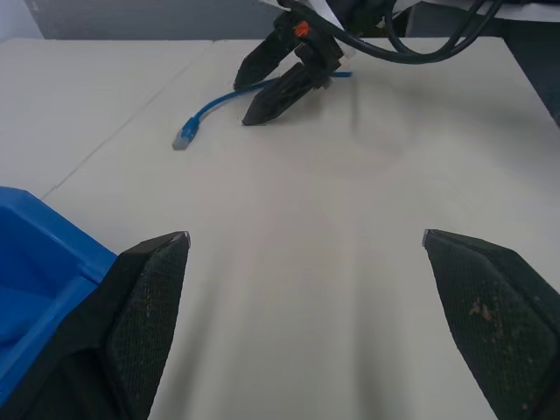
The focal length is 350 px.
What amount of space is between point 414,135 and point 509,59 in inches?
7.96

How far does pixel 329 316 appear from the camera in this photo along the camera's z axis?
0.187 metres

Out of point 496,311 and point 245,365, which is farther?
point 245,365

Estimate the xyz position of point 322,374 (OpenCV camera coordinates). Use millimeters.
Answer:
(20, 79, 165)

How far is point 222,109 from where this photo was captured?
0.356 meters

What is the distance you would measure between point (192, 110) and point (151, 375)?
32.8cm

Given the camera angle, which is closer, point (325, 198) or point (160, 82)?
point (325, 198)

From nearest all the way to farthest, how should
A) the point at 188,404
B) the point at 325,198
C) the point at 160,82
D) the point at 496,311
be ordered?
1. the point at 496,311
2. the point at 188,404
3. the point at 325,198
4. the point at 160,82

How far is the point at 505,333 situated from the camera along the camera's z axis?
0.218 feet

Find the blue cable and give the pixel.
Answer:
[190, 128]

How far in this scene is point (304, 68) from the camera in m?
0.281

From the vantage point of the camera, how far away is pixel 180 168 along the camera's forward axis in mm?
295

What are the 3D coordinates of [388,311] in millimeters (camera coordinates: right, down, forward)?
(58, 54, 186)

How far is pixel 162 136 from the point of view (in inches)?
13.14

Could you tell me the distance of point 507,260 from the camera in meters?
0.072

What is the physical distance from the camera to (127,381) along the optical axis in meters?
0.062

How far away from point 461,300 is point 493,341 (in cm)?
1.3

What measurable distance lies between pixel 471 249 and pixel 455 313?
0.018 meters
